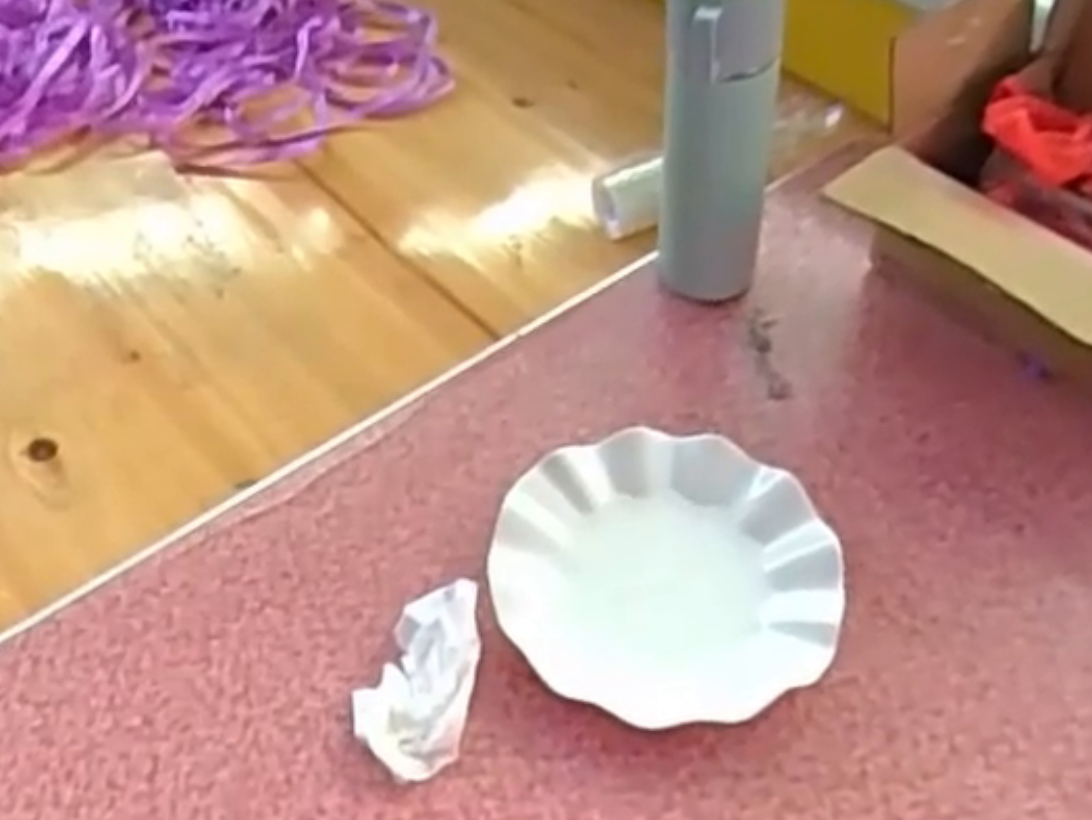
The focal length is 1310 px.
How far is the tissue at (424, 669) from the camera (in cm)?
68.8
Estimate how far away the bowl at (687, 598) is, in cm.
71.9
